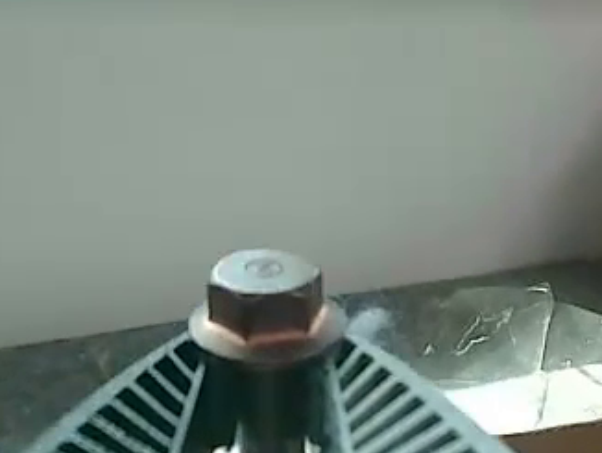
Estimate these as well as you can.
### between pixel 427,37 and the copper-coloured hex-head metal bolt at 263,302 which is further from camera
pixel 427,37

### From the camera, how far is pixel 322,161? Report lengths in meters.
0.548

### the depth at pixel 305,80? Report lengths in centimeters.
51.5

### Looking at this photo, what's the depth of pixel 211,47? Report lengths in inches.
18.9

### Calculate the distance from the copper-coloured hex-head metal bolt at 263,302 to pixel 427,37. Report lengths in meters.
0.456

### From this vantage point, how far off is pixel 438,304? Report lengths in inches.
23.2

